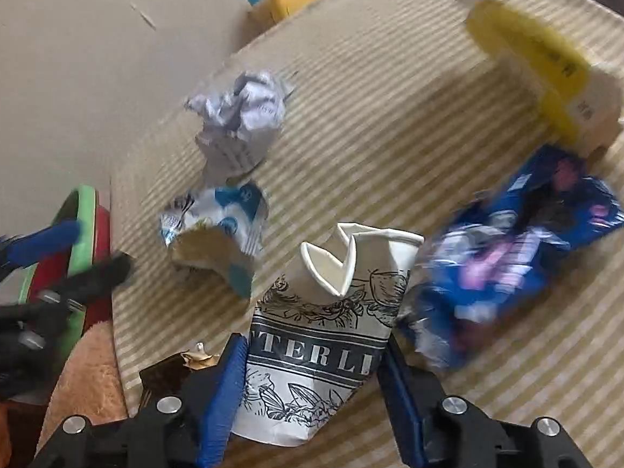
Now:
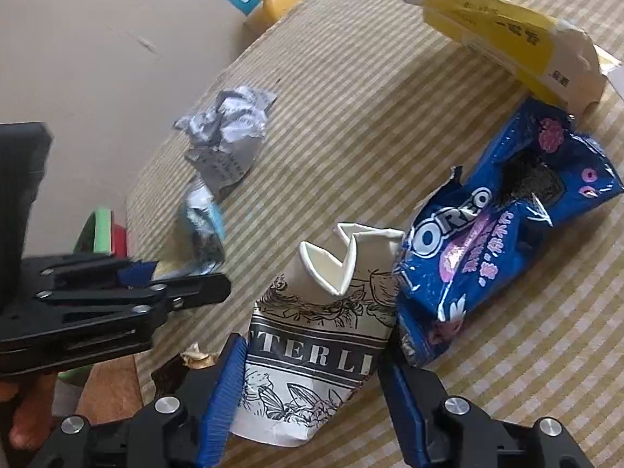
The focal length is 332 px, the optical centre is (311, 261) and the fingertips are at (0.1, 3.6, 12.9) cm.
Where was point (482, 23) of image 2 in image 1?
[523, 46]
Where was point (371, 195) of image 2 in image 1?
[401, 202]
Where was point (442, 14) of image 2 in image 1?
[486, 29]
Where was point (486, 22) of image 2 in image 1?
[527, 45]
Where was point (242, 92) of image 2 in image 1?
[265, 79]
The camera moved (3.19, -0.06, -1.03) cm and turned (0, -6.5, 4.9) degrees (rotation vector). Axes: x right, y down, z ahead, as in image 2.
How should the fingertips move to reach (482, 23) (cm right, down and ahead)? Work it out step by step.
Same point in image 1: (523, 46)
Lens distortion: too large to triangulate
Estimated depth ~ 11.6 cm
Right of the camera ~ 8.5 cm
Down from the camera ~ -11.8 cm
From the fingertips = (right, down, depth) - fingertips = (8.5, -11.8, 11.6) - (0.1, 3.6, 12.9) = (8.4, -15.4, -1.3) cm
Between the fingers? no
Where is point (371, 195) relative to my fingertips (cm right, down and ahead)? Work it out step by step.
Same point in image 1: (401, 202)
Lens distortion: small
Without the rotation = (401, 202) rotated by (0, 6.5, -4.9) degrees = (437, 190)
Parallax in x = 437 - 371 = 66 px
Pixels from centre = 437 - 311 = 126 px
Depth = (focal length * move right - pixels from centre * move ahead) / parallax = (332 * 3.19 - 126 * (-1.03)) / 66 = (1059.08 - (-129.78)) / 66 = 1188.86 / 66 = 18.0 cm
Right of the camera = (x - centre x) * depth / focal length = (371 - 311) * 18.0 / 332 = 3.3 cm
Down from the camera = (y - centre y) * depth / focal length = (195 - 261) * 18.0 / 332 = -3.6 cm
From the fingertips = (right, down, depth) - fingertips = (3.3, -3.6, 18.0) - (0.1, 3.6, 12.9) = (3.2, -7.2, 5.1) cm
Between the fingers? no
